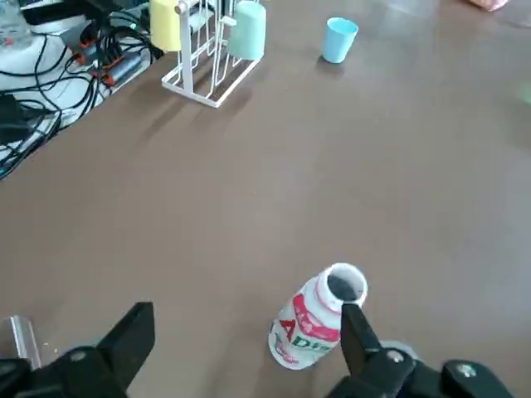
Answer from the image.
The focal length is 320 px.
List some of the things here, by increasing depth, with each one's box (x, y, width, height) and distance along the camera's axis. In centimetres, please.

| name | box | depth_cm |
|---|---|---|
| white plastic bottle | [268, 263, 100, 107] | 28.0 |
| yellow cup | [149, 0, 32, 51] | 56.4 |
| light blue cup | [227, 0, 39, 61] | 60.2 |
| white wire cup rack | [161, 0, 100, 108] | 71.7 |
| light blue cup | [322, 17, 36, 46] | 74.5 |

